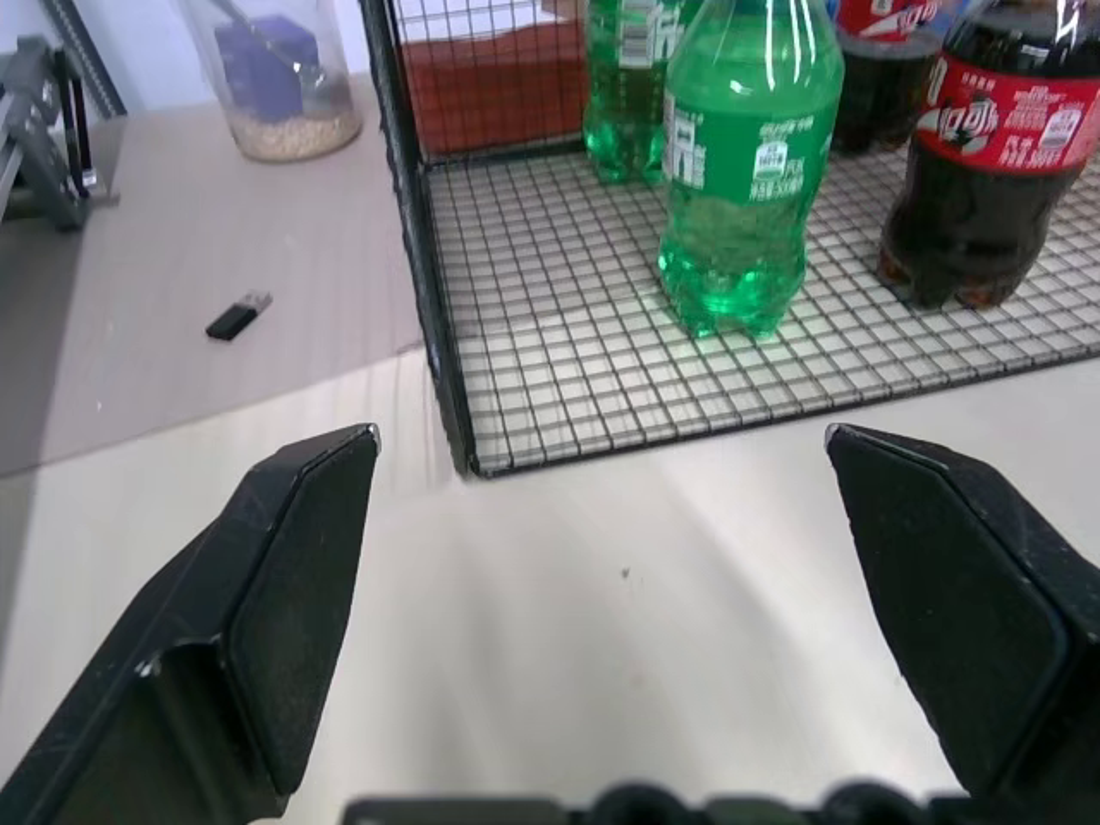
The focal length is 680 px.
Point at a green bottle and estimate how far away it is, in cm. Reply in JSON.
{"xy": [750, 164], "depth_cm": 23.5}
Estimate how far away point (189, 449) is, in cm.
25.8
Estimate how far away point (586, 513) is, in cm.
22.1
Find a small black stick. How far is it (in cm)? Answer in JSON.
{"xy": [239, 315], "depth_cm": 31.7}
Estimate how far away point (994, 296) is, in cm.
28.0
